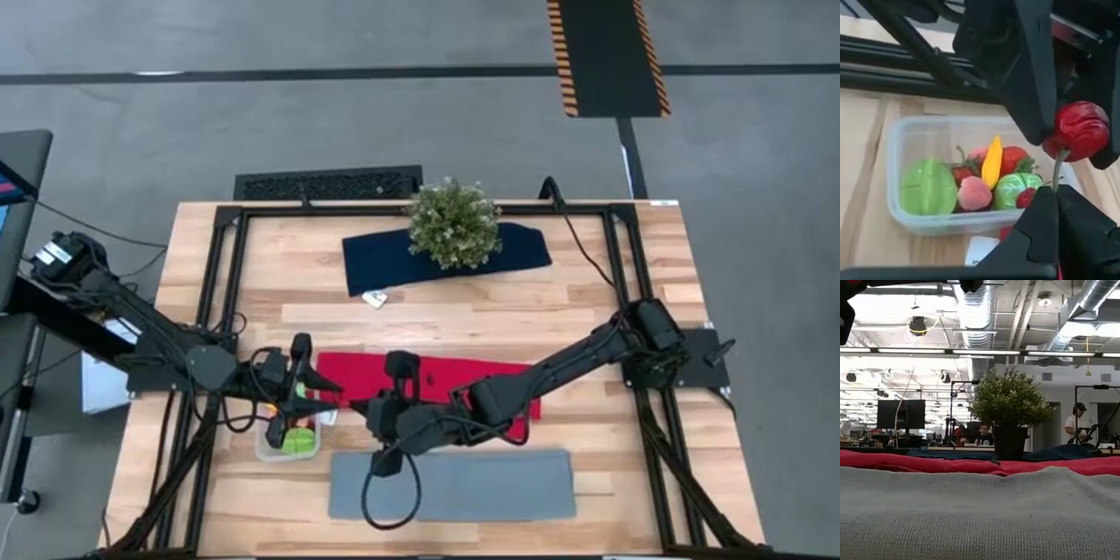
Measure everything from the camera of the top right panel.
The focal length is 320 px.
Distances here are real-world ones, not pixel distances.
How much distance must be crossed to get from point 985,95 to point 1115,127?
12.68 inches

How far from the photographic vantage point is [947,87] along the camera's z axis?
428mm

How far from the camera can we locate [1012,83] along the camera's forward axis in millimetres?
135

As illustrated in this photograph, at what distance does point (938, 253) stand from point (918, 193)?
57 millimetres

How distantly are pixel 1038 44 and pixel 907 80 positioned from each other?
32.8 cm

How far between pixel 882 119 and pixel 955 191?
0.15 metres

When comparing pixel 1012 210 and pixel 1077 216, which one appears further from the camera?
pixel 1012 210

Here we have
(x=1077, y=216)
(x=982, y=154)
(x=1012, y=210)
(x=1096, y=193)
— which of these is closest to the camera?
(x=1077, y=216)

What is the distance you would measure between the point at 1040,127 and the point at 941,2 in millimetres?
93

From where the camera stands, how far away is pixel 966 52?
0.17 m

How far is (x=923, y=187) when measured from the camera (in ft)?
0.94

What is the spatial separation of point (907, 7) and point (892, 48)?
12.73 inches

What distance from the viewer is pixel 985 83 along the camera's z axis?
0.44 metres

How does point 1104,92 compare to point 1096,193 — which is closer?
point 1104,92

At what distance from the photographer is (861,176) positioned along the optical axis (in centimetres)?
33.4

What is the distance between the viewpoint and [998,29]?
0.15 metres

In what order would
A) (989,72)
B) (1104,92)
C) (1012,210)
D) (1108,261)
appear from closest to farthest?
(1108,261) < (1104,92) < (989,72) < (1012,210)

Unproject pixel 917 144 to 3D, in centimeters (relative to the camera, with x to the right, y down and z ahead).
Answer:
(-6.1, 0.4, 33.5)

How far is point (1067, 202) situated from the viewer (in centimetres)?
8.7

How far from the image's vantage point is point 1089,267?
0.209ft

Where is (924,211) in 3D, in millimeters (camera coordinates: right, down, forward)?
(-44, 58, 269)

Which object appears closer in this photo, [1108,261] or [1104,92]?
[1108,261]

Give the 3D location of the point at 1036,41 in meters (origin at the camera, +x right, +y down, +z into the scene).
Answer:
(0.022, -0.038, 0.122)
